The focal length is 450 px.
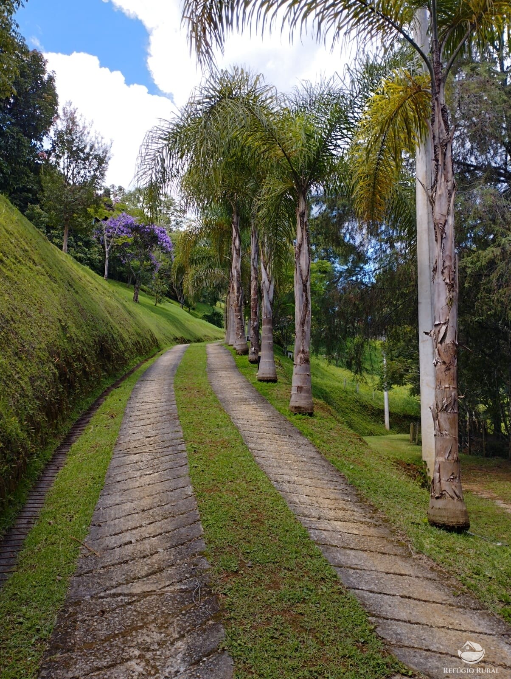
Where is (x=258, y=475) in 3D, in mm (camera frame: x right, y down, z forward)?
(39, 1677, 5605)

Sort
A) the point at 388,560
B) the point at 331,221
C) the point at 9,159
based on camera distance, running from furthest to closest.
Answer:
the point at 9,159 > the point at 331,221 > the point at 388,560

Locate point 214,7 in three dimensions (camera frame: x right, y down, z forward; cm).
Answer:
(-43, -348, 477)

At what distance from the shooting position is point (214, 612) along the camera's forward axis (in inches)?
117

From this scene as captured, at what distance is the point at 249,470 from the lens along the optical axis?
5746 mm

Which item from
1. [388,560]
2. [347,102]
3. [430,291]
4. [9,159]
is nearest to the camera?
[388,560]

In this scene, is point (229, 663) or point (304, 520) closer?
point (229, 663)

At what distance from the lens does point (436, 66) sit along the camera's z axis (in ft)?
16.0

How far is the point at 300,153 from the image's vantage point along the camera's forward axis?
348 inches

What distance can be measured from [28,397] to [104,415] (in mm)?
2485

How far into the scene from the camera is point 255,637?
273 centimetres

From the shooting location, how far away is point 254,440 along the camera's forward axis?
7.29 meters

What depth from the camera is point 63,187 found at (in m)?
21.3

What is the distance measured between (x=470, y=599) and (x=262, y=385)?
888 cm

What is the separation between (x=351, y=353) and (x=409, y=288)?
3143mm

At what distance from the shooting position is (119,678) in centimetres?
246

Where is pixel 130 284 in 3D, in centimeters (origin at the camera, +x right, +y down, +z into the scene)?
(-1069, -470, 3888)

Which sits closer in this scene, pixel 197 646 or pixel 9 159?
pixel 197 646

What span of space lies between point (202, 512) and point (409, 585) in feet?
6.48

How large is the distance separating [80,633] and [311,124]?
28.8ft

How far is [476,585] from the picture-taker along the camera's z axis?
3525mm

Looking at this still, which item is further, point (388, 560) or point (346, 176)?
point (346, 176)

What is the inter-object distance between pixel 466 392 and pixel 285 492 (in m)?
9.25
